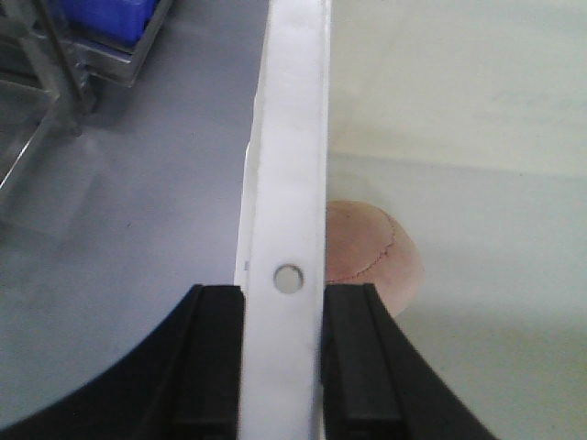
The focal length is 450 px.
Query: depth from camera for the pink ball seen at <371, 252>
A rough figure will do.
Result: 27 centimeters.
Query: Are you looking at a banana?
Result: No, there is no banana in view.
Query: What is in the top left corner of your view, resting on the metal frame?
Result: A blue bin-like object
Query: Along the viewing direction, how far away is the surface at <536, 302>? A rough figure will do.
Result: 33 centimeters.
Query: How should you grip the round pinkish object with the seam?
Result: Gently, by its sides
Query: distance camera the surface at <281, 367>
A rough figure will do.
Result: 9 centimeters.
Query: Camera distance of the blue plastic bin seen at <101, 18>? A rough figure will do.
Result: 124 centimeters.
